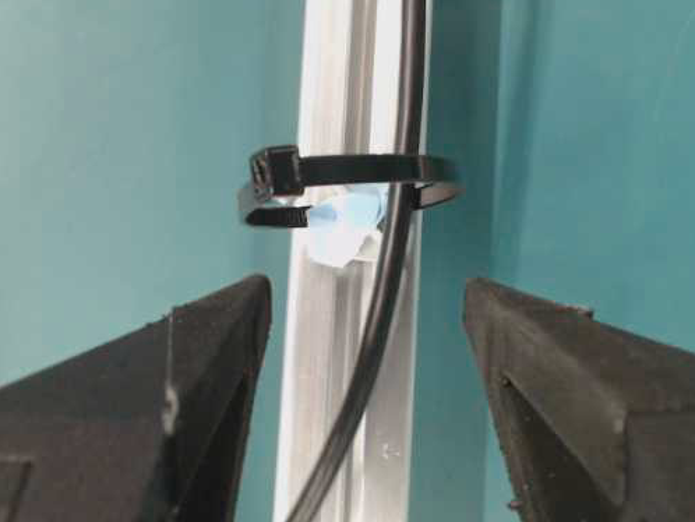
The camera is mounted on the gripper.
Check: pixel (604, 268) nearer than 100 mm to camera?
No

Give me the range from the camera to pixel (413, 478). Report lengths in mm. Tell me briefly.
Along the camera's viewing axis, pixel (413, 478) is 224 mm out.

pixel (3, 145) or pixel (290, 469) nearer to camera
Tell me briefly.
Depth-wise, of pixel (3, 145) and pixel (290, 469), the nearer is pixel (290, 469).

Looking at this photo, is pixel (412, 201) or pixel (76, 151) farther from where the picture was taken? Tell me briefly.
From the camera's viewpoint, the farther of pixel (412, 201) and pixel (76, 151) is pixel (76, 151).

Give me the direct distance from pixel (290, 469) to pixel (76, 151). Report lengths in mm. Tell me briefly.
Pixel (290, 469) and pixel (76, 151) are 100 mm apart.

